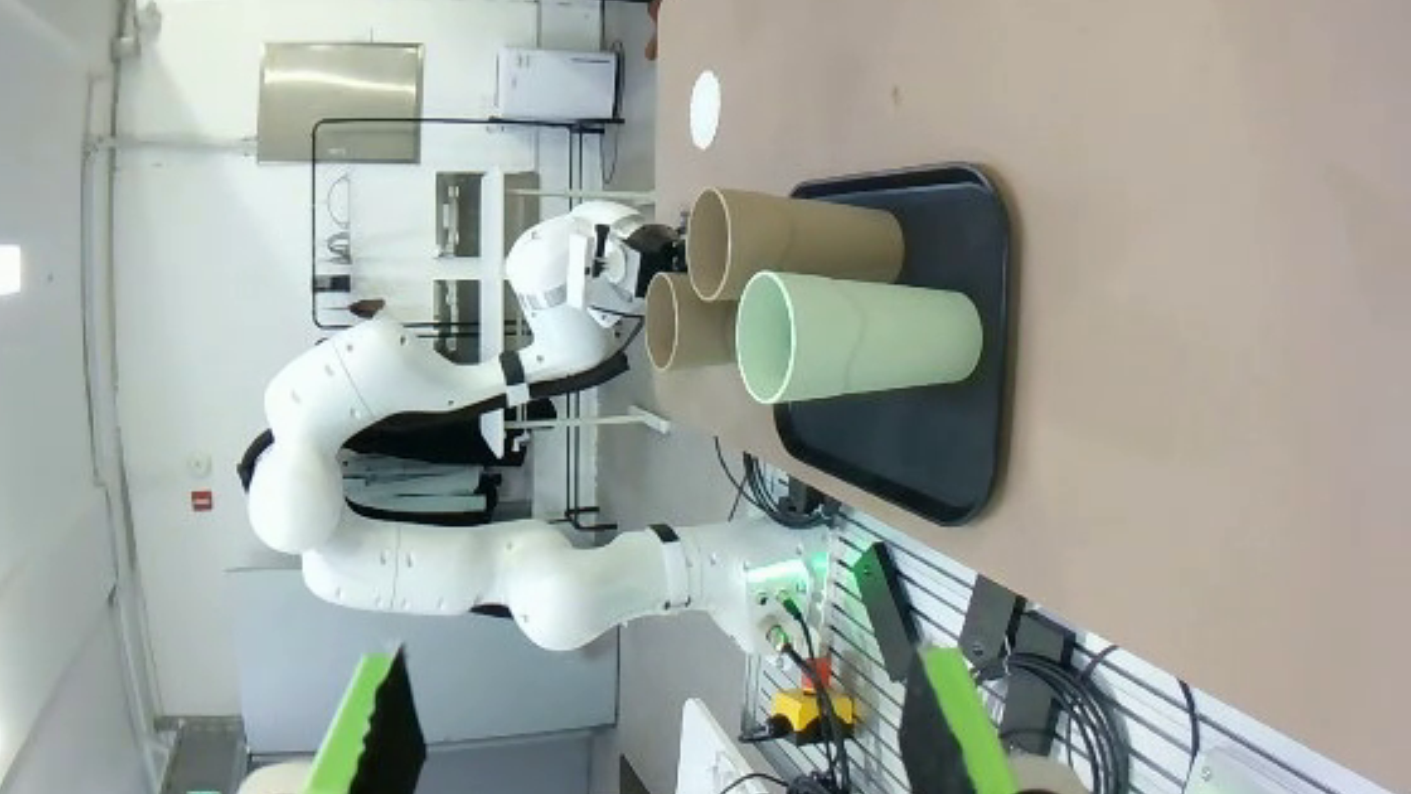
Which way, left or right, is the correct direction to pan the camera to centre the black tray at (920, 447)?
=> right
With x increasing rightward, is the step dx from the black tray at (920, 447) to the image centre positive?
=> no
